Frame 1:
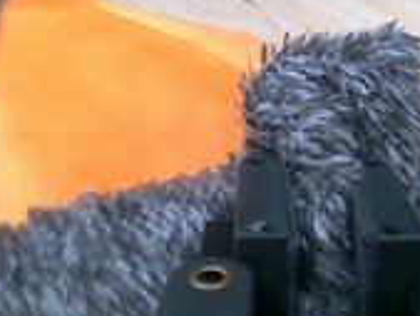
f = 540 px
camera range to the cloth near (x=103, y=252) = 9 centimeters
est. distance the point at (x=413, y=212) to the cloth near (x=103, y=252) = 5 centimeters
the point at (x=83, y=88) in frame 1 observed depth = 15 centimeters
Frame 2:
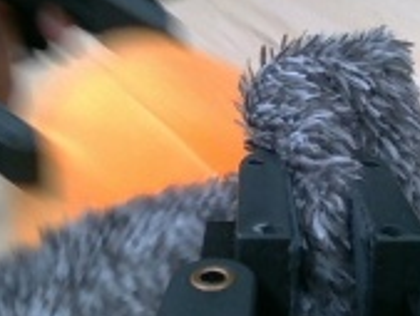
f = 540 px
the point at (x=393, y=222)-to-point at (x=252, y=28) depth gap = 39 centimeters
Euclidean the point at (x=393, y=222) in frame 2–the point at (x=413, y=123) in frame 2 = 4 centimeters
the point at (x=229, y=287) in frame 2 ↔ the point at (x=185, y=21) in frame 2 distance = 47 centimeters
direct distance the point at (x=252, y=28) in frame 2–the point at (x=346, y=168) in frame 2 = 39 centimeters
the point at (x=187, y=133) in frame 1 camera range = 14 centimeters
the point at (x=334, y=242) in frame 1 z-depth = 8 centimeters
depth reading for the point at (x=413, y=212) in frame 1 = 8 centimeters
